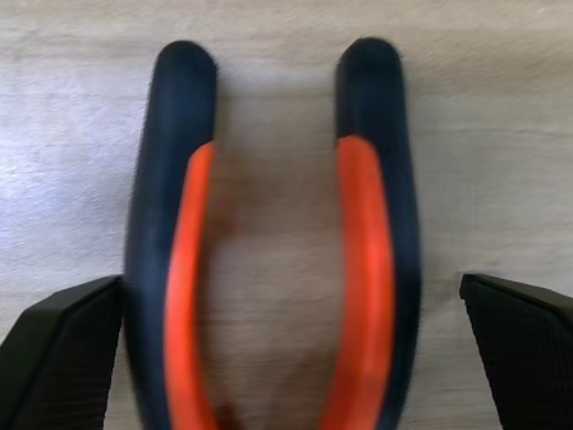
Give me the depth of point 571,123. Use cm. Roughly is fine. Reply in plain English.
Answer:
In this image, the depth of point 571,123 is roughly 12 centimetres.
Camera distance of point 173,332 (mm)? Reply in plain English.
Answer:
The estimated depth of point 173,332 from the camera is 86 millimetres.
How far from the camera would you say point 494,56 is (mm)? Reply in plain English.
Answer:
Looking through the camera, point 494,56 is about 118 millimetres away.
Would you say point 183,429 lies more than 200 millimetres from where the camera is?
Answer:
No.
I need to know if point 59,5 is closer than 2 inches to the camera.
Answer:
No.
